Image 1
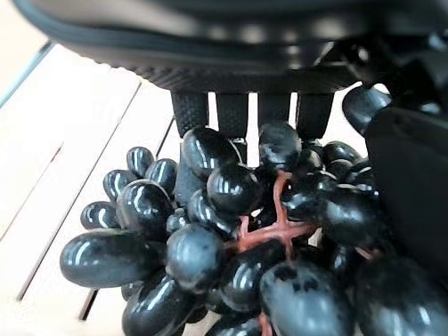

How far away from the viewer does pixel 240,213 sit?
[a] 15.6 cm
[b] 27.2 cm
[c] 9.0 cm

[c] 9.0 cm

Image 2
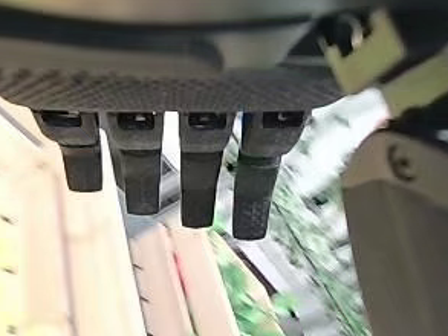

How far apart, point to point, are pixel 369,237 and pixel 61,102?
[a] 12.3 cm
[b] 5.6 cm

[b] 5.6 cm

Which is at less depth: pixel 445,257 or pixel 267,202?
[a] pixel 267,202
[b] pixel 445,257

[b] pixel 445,257

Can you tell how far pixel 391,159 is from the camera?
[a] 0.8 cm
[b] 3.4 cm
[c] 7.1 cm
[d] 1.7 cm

[c] 7.1 cm

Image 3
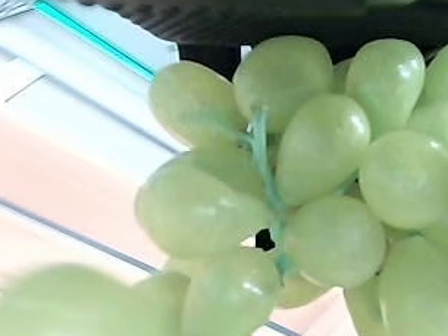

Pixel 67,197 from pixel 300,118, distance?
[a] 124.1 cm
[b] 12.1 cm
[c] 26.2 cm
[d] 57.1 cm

[c] 26.2 cm

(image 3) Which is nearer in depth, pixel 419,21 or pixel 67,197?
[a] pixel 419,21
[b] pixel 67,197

[a] pixel 419,21

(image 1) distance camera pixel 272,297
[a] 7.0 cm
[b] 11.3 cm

[a] 7.0 cm

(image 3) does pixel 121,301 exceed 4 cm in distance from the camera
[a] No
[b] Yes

[b] Yes

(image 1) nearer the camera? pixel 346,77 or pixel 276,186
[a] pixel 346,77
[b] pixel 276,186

[a] pixel 346,77

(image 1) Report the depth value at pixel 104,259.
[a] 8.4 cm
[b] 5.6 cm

[a] 8.4 cm

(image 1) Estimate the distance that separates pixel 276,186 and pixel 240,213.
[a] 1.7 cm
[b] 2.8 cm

[a] 1.7 cm

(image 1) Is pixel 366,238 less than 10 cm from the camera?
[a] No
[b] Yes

[b] Yes

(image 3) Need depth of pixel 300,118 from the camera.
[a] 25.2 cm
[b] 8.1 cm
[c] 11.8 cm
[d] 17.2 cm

[b] 8.1 cm

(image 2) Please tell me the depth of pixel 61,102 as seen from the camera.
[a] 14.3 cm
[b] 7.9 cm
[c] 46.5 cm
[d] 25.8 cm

[b] 7.9 cm

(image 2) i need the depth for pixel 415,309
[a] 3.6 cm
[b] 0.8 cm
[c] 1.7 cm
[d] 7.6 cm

[d] 7.6 cm

